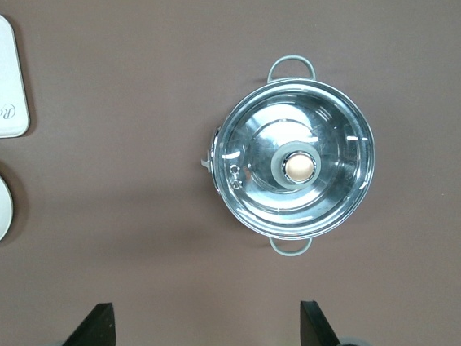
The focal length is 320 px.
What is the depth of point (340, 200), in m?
0.504
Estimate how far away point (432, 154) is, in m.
0.589
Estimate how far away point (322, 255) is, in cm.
63.4
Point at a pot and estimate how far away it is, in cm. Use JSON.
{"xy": [290, 160], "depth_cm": 42.3}
